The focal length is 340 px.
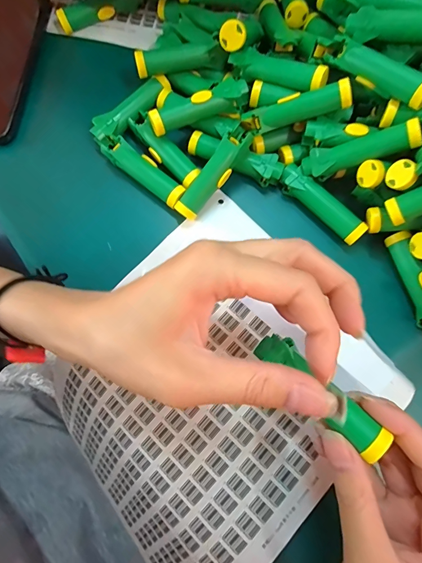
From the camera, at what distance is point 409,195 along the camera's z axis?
228mm

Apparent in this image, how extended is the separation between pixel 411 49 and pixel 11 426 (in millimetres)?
482

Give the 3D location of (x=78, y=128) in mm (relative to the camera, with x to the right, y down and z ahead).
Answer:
(-132, -153, 332)

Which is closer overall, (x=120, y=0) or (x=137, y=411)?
(x=137, y=411)

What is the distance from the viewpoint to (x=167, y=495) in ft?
0.784

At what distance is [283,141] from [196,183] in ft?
0.272

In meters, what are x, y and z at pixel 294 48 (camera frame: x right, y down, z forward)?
(0.072, -0.199, 0.282)

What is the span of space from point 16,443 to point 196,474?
21.0 centimetres

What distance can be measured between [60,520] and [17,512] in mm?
39

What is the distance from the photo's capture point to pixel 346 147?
0.822 feet

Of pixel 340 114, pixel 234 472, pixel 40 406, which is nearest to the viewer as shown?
pixel 234 472

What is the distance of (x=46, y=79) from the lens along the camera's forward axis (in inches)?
12.68

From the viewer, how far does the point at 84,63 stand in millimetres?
323

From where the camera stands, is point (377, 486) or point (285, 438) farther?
point (285, 438)

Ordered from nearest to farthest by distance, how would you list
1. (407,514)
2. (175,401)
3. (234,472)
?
(175,401)
(407,514)
(234,472)

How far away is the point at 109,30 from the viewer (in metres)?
0.323

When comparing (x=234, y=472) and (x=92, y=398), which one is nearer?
(x=234, y=472)

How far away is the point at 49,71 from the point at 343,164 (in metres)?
0.291

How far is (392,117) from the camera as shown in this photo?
0.783ft

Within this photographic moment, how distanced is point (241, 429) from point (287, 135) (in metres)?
0.234

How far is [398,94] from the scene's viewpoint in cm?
24.6

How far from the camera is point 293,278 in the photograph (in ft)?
0.479

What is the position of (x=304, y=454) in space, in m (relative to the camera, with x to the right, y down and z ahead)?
(0.065, 0.120, 0.235)
